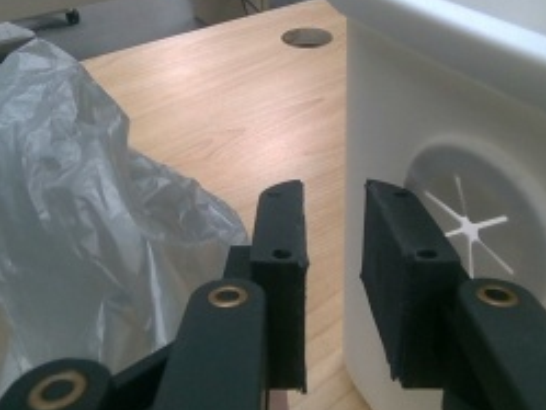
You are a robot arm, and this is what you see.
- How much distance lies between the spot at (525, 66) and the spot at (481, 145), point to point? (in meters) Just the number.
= 0.019
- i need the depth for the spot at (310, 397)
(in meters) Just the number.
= 0.192
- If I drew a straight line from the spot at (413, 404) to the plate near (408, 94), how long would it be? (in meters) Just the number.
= Can't see any plate
